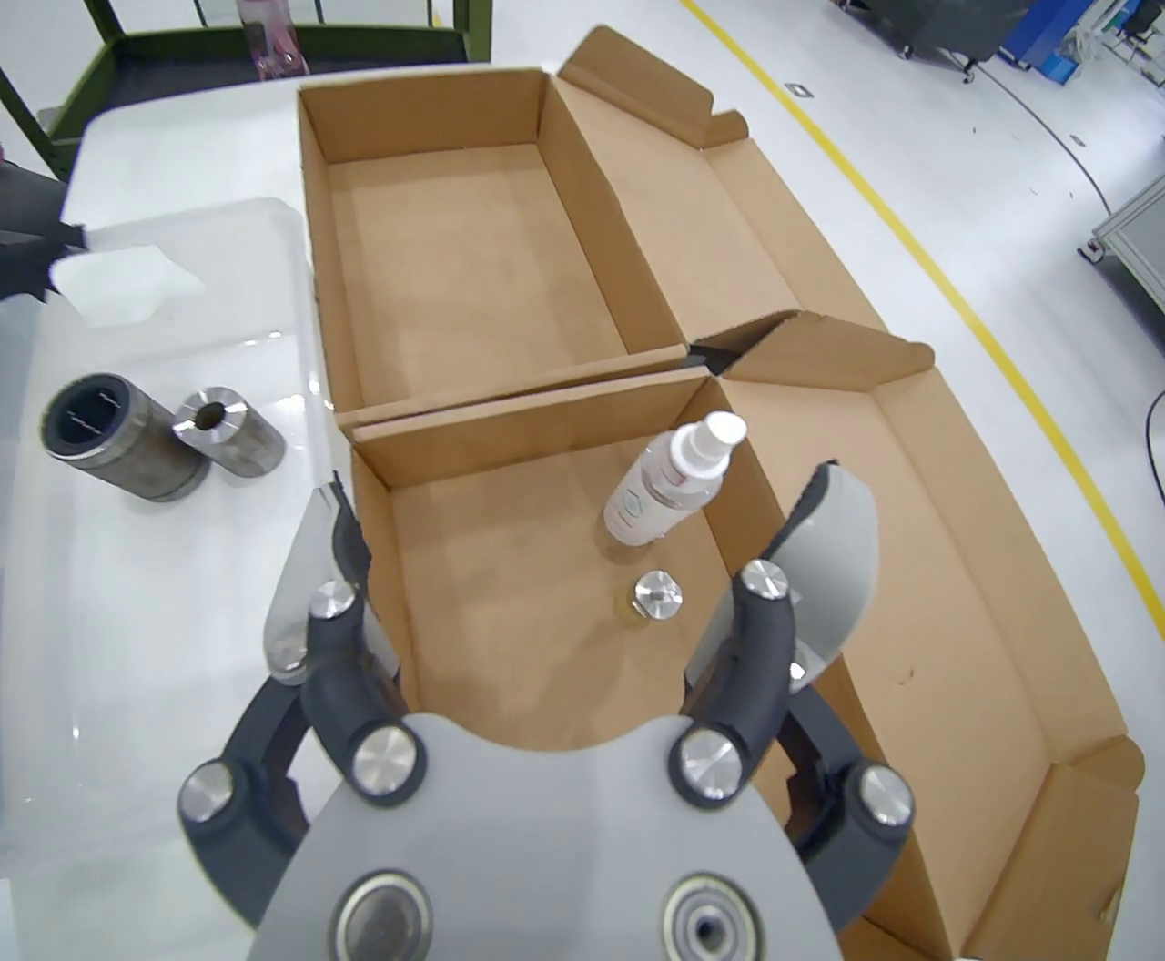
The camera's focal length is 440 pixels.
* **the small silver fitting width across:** 1.1 inches
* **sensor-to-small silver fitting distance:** 9.1 inches
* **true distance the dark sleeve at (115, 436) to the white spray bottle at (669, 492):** 11.0 inches
